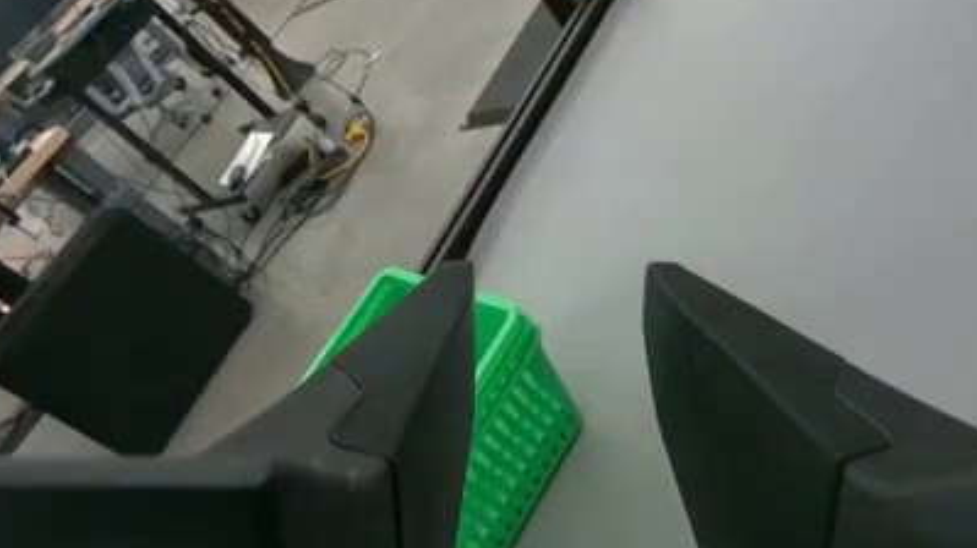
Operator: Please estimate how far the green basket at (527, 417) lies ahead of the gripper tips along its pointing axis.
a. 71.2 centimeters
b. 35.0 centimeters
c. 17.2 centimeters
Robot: c. 17.2 centimeters
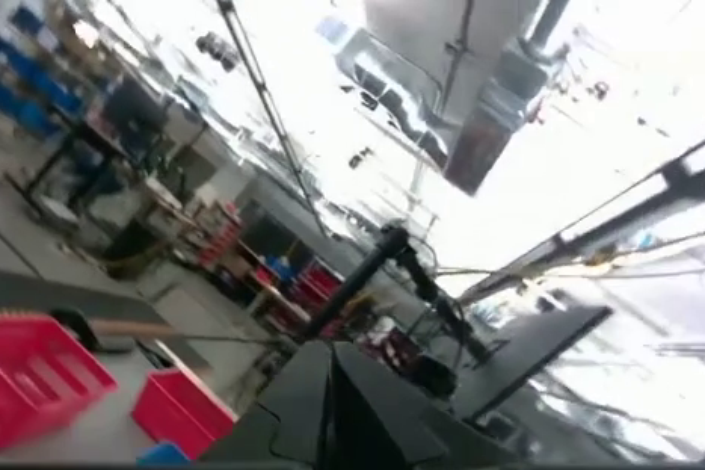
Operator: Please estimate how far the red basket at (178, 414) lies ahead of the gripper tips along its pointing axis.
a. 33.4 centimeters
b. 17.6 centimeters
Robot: a. 33.4 centimeters
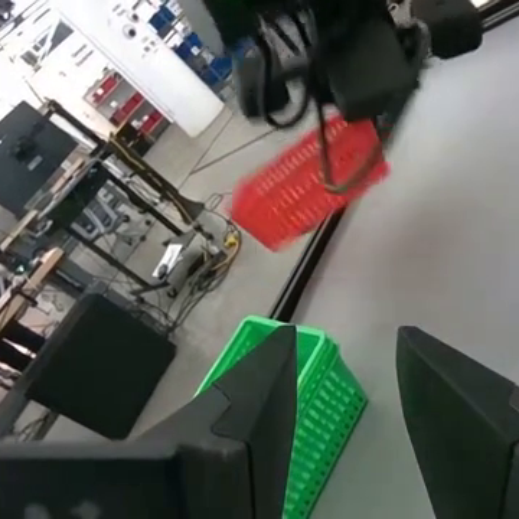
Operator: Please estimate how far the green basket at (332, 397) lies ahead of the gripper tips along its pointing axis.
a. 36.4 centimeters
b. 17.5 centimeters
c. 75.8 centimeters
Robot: b. 17.5 centimeters
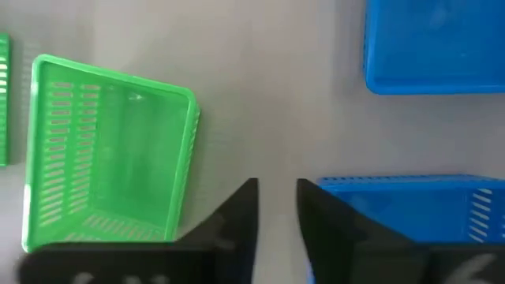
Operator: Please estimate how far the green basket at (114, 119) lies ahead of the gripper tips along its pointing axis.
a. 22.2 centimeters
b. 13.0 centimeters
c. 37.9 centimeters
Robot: b. 13.0 centimeters
